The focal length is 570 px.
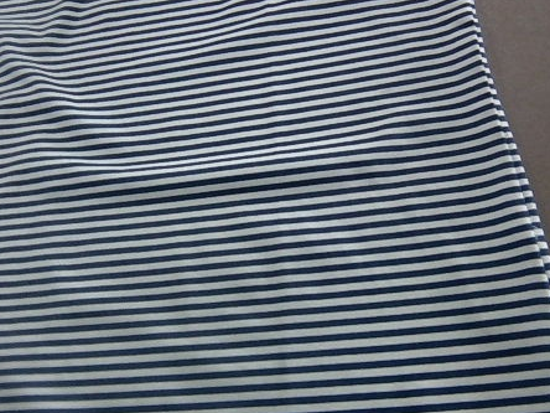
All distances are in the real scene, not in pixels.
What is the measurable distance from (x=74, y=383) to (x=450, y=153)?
20.6cm

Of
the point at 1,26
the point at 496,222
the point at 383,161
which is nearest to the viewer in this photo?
the point at 496,222

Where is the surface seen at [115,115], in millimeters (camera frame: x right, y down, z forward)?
(-86, -49, 321)

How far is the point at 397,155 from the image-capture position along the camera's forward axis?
27.5 centimetres

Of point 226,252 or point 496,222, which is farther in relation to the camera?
point 226,252

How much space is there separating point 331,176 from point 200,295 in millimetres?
84

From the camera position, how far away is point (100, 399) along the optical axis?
264mm

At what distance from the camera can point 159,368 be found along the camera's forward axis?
0.864ft

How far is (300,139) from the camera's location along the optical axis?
0.957ft

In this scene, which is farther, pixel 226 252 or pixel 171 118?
pixel 171 118

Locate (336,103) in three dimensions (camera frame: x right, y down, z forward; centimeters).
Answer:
(3.2, -5.3, 29.6)

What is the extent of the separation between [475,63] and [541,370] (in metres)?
0.15

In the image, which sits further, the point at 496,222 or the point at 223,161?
the point at 223,161

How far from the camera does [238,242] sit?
0.912 ft

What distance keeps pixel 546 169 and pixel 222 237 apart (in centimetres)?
15.7

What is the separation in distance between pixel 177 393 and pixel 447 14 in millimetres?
233

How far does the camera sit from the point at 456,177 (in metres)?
0.27

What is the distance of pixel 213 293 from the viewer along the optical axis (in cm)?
27.1

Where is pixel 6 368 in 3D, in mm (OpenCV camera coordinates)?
(-127, 77, 281)

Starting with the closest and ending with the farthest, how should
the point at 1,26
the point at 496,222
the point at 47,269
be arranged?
the point at 496,222 < the point at 47,269 < the point at 1,26

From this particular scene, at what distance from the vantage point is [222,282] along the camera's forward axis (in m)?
0.27

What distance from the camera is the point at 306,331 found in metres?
0.25
